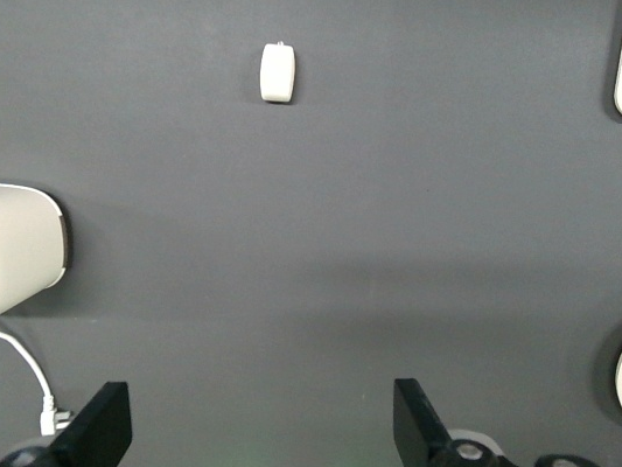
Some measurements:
Tell which is farther away: point (65, 63) or the table at (263, 420).
The table at (263, 420).

Depth reading at point (309, 380) (cm)?
63 centimetres.

How far back from the lens is point (16, 389) (cm)?
64 centimetres.

Give me the depth of point (11, 257). (Unit: cm)
47 centimetres.

Distance between point (65, 63) and point (82, 202) please
(Unit: cm)
17 centimetres.

